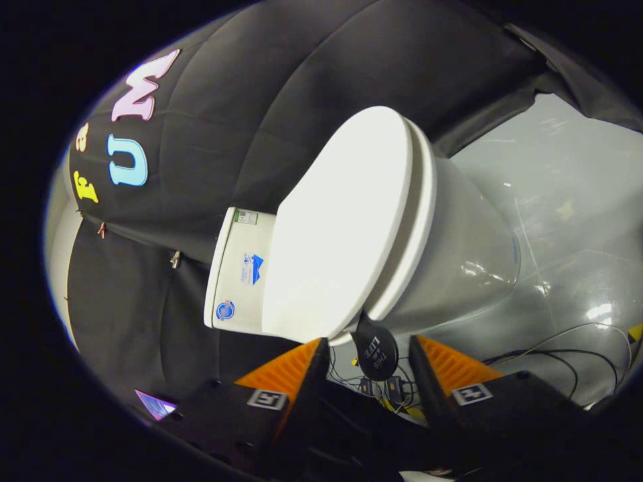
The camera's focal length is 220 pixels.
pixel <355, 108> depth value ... 18.8 inches.
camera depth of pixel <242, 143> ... 24.0 inches.
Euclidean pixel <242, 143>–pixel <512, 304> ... 33.8 inches.
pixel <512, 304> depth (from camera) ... 11.1 inches.
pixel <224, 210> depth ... 36.7 inches.
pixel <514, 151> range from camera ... 12.1 inches.
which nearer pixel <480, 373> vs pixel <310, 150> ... Pixel <480, 373>.
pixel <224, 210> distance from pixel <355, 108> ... 28.9 inches.
